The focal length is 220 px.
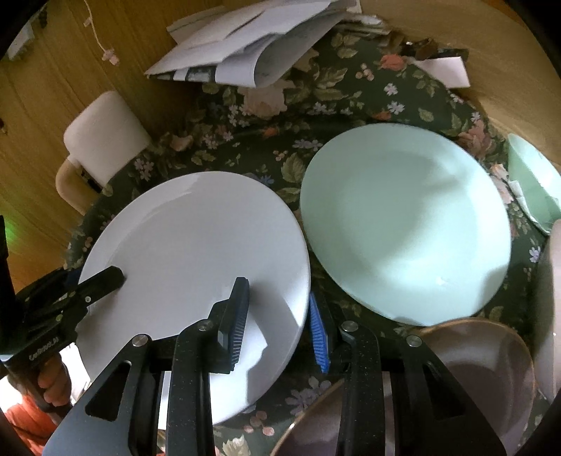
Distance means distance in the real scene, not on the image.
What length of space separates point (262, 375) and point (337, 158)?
17.1cm

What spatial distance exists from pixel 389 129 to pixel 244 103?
5.94 inches

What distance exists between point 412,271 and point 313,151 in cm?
14.0

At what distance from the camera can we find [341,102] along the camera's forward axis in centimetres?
16.5

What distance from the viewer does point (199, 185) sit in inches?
6.75

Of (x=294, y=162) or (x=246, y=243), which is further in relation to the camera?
(x=294, y=162)

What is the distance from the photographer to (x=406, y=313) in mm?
104

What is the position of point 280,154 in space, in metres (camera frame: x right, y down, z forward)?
(0.006, -0.075, 0.202)

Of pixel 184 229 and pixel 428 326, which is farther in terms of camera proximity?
pixel 184 229

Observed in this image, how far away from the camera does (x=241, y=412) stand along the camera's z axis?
76 mm

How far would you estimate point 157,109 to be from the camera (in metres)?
0.222

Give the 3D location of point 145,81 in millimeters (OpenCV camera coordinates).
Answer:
(-168, -196, 191)

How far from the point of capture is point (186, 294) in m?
0.137

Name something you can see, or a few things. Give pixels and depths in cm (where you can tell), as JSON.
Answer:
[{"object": "green bowl", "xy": [533, 182]}, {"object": "mint-green plate", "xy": [403, 225], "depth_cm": 14.2}, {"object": "white plate", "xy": [189, 232], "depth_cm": 16.0}, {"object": "gold-rimmed dish", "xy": [473, 358]}]

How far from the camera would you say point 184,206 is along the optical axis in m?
0.170

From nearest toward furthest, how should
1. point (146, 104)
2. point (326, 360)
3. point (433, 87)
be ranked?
1. point (326, 360)
2. point (433, 87)
3. point (146, 104)

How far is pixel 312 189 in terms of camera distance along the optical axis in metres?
0.163

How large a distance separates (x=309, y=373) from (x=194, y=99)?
11.60 inches
